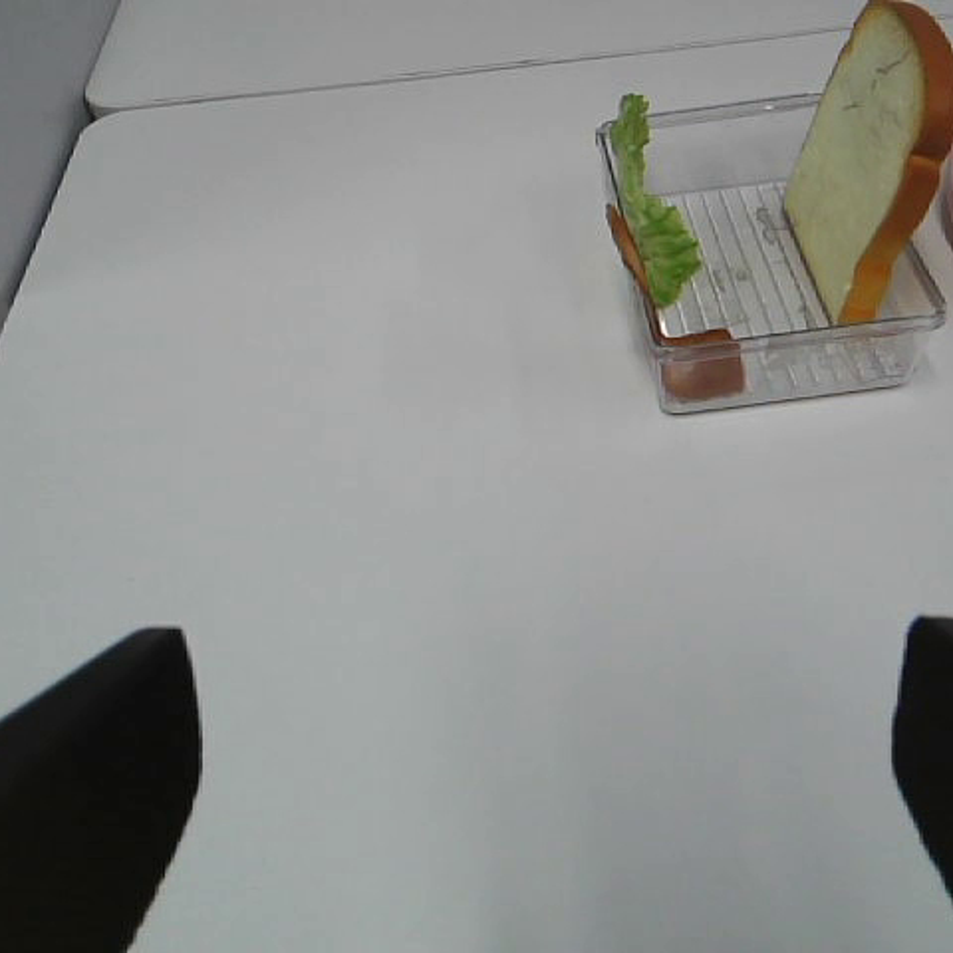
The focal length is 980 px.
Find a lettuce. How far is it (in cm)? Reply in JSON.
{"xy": [664, 243], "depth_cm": 50.0}
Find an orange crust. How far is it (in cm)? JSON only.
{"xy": [942, 88], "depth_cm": 41.4}
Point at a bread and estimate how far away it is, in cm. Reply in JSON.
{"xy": [862, 183], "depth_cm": 46.7}
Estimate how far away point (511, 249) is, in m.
0.56
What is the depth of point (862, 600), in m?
0.40
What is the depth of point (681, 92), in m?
0.66
